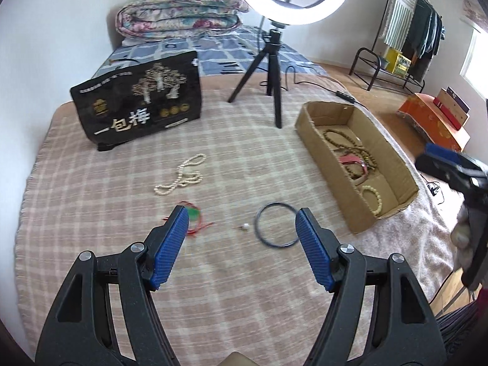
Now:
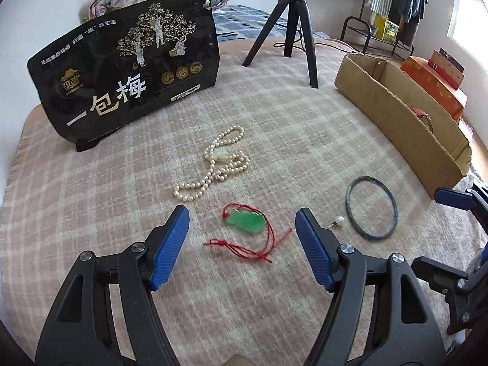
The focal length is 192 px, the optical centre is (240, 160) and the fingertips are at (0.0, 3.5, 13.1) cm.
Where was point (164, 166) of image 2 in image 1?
[152, 172]
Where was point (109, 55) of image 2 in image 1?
[126, 94]
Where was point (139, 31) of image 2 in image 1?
[146, 81]
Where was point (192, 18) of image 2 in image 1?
[184, 71]
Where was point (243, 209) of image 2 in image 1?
[189, 205]
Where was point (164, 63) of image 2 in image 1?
[163, 103]
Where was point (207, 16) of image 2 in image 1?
[195, 71]
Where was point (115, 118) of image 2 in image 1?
[127, 134]
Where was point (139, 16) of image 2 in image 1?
[147, 71]
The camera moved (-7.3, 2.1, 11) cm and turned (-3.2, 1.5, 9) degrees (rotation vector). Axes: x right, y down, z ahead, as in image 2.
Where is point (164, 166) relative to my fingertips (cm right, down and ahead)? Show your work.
Same point in image 1: (152, 172)
Lens distortion: too large to triangulate
Depth by eye ≈ 18.1 cm
Right of the camera ≈ -7.6 cm
Down from the camera ≈ 0.6 cm
From the fingertips = (right, down, depth) - fingertips = (-7.6, 0.6, 18.1) - (0.0, 3.5, 13.1) = (-7.6, -2.9, 5.0) cm
Between the fingers? no
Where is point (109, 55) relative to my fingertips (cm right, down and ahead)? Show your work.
Same point in image 1: (126, 94)
Lens distortion: too large to triangulate
Depth by eye ≈ 15.2 cm
Right of the camera ≈ -14.4 cm
Down from the camera ≈ -11.5 cm
From the fingertips = (right, down, depth) - fingertips = (-14.4, -11.5, 15.2) - (0.0, 3.5, 13.1) = (-14.4, -15.0, 2.1) cm
Between the fingers? no
